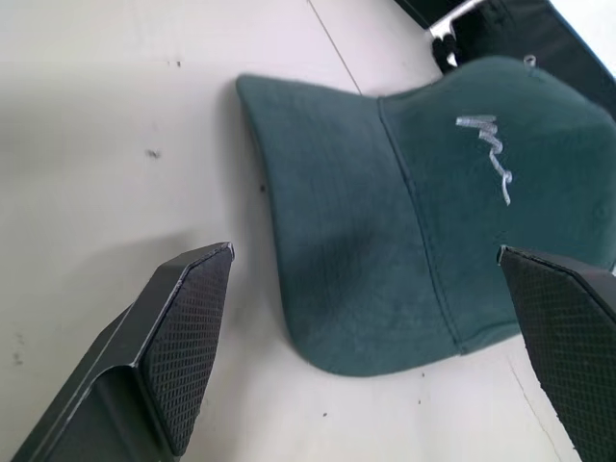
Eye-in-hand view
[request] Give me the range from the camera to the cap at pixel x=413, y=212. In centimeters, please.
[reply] About 19.0 centimetres.
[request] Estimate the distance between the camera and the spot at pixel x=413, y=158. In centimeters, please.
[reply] Maybe 19.1 centimetres.
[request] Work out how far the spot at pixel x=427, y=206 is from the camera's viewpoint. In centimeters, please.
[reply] Somewhere near 19.1 centimetres.
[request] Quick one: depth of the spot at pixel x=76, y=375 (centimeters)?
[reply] 5.6 centimetres from the camera.
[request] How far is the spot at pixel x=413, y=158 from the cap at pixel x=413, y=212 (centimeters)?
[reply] Somewhere around 2.7 centimetres.
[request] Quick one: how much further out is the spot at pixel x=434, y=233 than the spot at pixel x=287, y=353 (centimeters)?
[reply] 4.7 centimetres.
